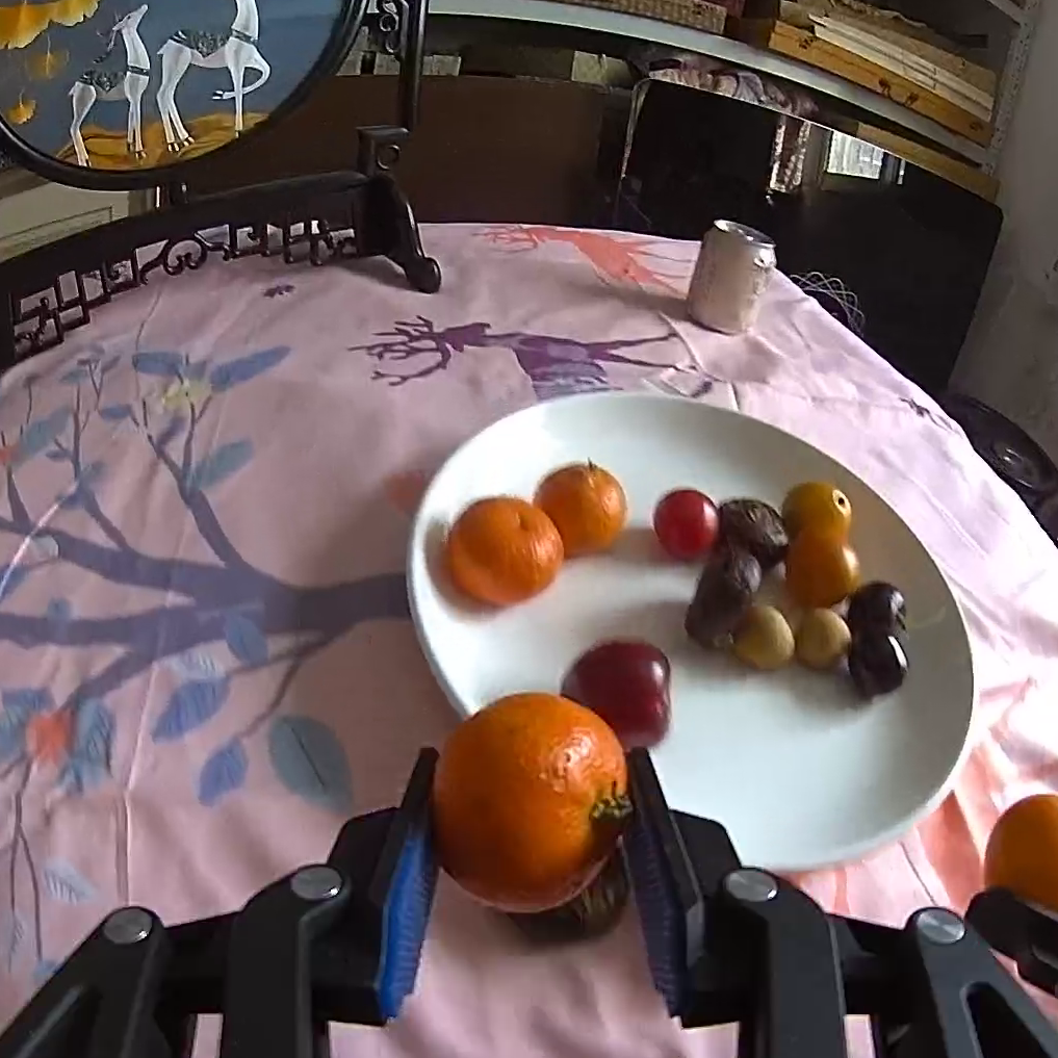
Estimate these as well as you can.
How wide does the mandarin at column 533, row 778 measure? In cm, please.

3.2

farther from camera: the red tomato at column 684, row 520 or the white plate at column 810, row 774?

red tomato

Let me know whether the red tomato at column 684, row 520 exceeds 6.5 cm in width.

Nope

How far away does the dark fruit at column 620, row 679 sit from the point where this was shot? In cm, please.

20.3

